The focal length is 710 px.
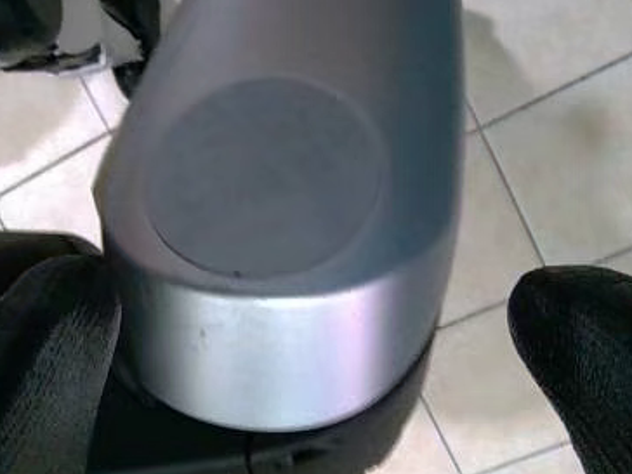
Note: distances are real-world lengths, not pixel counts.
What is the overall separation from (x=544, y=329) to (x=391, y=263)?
0.037m

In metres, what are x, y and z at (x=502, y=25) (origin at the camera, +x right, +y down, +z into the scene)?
(0.171, -0.195, 0.653)

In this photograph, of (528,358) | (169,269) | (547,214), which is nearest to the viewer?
(528,358)

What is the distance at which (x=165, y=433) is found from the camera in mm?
149

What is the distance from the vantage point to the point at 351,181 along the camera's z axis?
13.5 centimetres

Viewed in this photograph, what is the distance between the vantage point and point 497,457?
30.82 inches

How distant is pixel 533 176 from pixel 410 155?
1.919 ft

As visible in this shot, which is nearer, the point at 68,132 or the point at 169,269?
the point at 169,269

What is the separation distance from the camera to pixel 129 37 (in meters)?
0.629

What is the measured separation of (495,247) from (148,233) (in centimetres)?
61.4

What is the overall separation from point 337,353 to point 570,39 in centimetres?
60.3

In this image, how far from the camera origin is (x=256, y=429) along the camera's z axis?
143 millimetres

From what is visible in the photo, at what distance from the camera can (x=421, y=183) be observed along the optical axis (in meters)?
0.137

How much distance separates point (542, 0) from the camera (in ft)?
2.111

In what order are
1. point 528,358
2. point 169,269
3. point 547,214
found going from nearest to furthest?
point 528,358, point 169,269, point 547,214

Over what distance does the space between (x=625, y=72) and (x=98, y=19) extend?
0.465 meters

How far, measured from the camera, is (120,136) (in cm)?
15.4

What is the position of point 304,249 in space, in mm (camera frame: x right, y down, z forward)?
(-2, 2, 130)

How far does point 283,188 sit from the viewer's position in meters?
0.136

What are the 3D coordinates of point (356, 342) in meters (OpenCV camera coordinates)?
(0.008, 0.020, 0.132)

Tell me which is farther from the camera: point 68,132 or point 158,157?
point 68,132

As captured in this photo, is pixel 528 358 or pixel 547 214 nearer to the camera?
pixel 528 358

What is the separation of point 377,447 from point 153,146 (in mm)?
81
